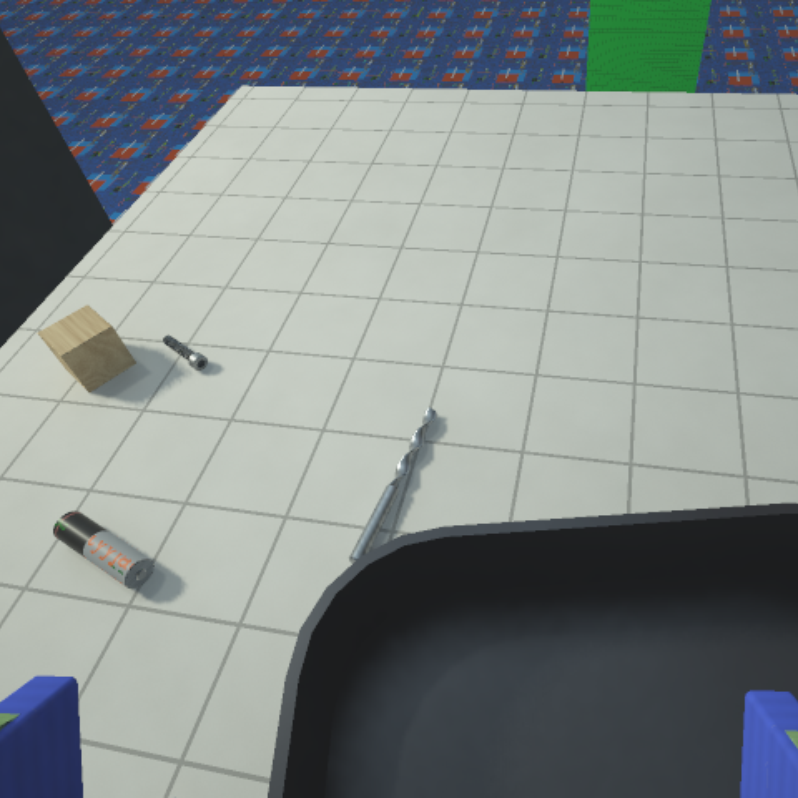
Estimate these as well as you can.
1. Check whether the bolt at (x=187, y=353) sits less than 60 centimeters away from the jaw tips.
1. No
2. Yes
2.
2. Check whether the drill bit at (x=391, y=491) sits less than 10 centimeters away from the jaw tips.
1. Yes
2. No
2.
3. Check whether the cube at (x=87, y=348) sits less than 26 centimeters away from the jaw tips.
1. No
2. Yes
1.
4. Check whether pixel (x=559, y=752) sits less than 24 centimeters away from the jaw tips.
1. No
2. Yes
2.
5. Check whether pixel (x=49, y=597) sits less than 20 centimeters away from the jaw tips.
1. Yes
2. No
2.
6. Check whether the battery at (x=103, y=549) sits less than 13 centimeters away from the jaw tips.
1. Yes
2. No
2.
